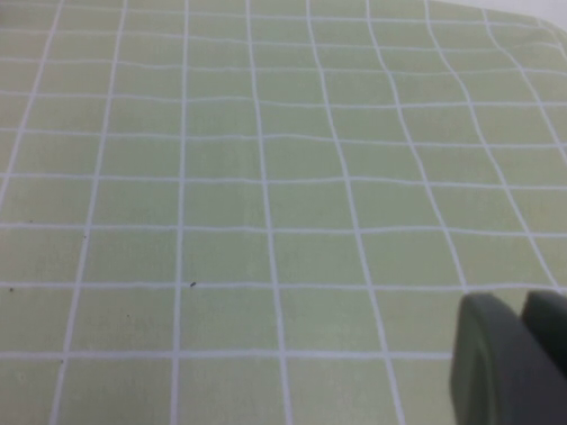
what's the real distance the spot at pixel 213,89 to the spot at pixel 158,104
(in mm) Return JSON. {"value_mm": 34}
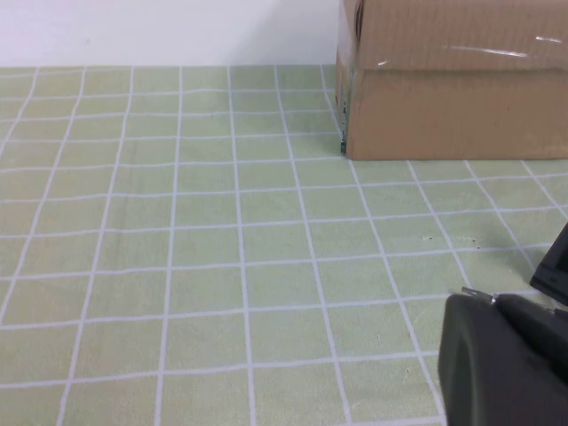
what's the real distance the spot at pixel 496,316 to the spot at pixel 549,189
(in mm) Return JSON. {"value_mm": 375}
